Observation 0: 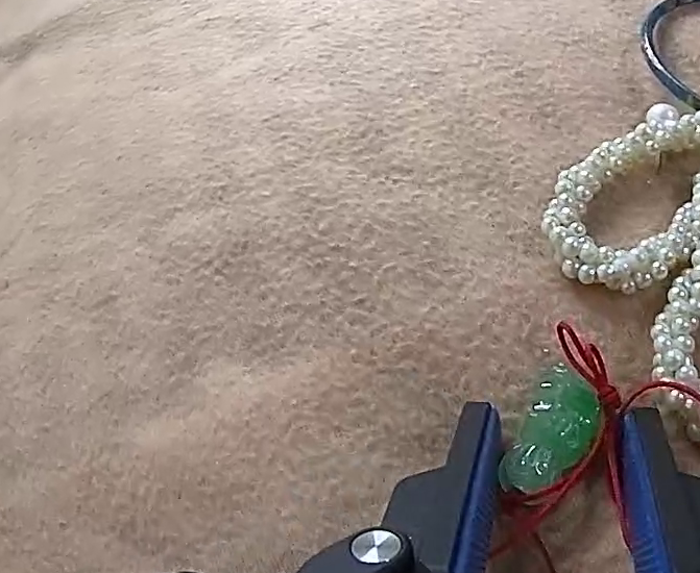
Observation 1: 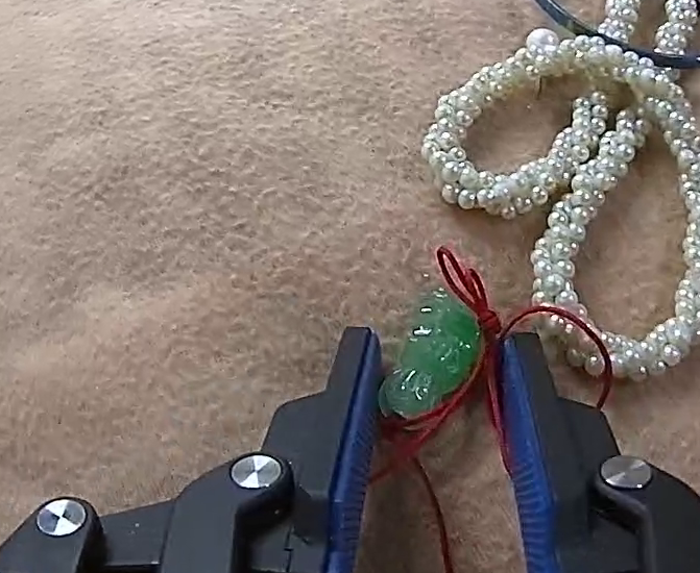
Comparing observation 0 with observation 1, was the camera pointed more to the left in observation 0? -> yes
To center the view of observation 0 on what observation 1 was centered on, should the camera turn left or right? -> right
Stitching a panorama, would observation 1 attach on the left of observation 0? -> no
